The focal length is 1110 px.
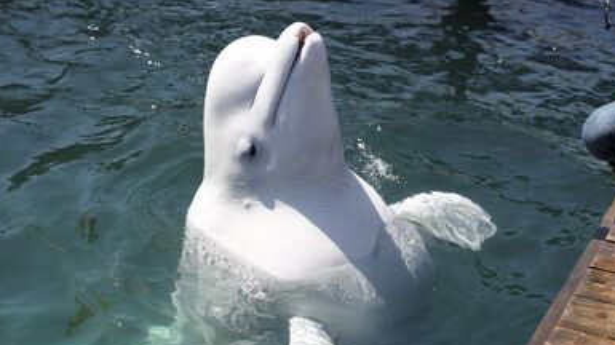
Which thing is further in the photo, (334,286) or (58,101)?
(58,101)

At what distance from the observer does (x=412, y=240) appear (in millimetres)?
4902

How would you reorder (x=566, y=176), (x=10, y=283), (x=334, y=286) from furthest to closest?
(x=566, y=176), (x=10, y=283), (x=334, y=286)

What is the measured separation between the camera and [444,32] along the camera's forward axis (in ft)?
28.4

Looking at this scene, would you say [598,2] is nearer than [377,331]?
No

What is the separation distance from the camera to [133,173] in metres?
6.35

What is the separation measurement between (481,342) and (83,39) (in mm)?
4385

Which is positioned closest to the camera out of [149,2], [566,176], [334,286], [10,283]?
[334,286]

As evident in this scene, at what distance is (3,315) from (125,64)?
2.93m

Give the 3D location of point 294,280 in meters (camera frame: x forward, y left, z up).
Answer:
(4.48, 0.05, -0.43)

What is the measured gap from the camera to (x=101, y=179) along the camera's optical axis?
246 inches

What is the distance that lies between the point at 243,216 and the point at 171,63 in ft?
10.9

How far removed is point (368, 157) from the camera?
21.7 feet

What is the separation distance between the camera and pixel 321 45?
4487mm

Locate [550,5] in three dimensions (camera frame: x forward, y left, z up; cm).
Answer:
(937, -208, 143)

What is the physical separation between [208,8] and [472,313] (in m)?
4.52

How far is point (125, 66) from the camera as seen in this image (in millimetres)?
7736

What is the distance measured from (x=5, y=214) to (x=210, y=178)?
5.25 ft

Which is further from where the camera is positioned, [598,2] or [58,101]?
[598,2]

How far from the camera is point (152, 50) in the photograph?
800 cm

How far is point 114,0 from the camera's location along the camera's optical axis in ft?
29.4

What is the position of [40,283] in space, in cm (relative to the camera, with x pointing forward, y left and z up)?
(541, 127, -53)

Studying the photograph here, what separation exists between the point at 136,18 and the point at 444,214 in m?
4.16
